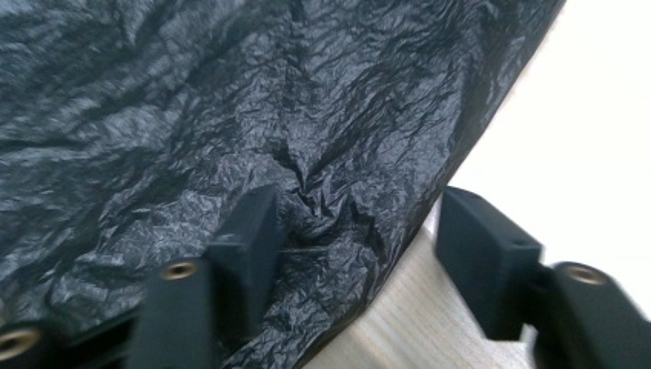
Not the pixel distance, the real one: how far is the surface at [601, 123] from the surface at [435, 113]? A rough figure will do. Answer in a sentence. I get 3 inches.
Under 3 inches from the camera, the surface at [631, 48]? No.
distance from camera to the surface at [48, 123]? A rough figure will do. Answer in a sentence. The depth is 5 inches.
